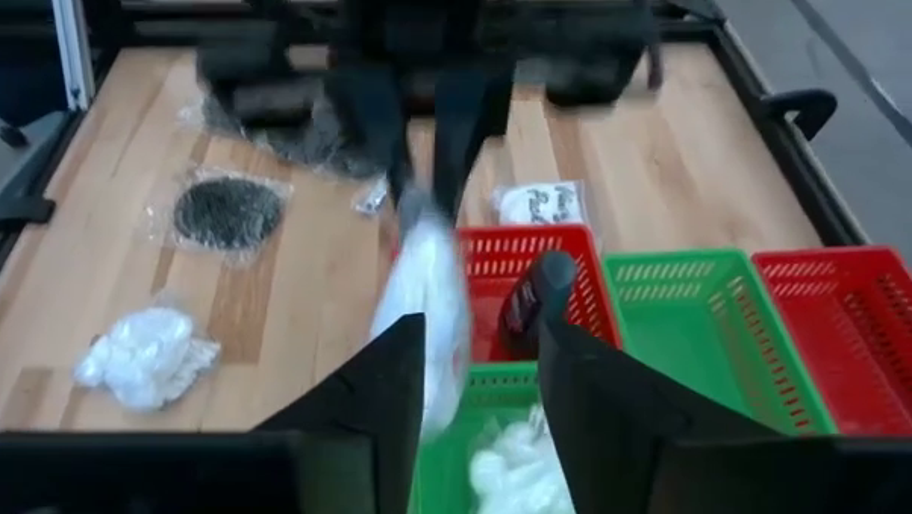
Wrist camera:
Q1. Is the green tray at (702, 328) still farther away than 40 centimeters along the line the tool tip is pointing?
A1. Nope.

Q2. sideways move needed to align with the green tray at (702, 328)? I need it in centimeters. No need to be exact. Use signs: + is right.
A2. 20

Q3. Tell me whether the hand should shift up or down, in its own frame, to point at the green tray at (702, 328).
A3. down

